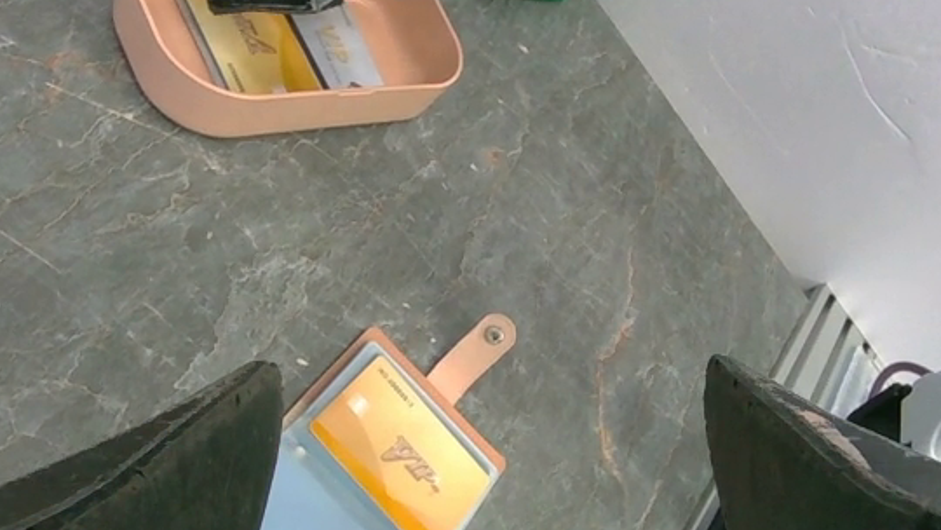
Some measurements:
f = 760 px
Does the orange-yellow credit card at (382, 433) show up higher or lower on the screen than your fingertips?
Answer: In the image, the orange-yellow credit card at (382, 433) appears lower than the fingertips.
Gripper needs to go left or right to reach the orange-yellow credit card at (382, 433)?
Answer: Left for the orange-yellow credit card at (382, 433).
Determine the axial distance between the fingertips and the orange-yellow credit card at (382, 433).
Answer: About 91 mm, forward only.
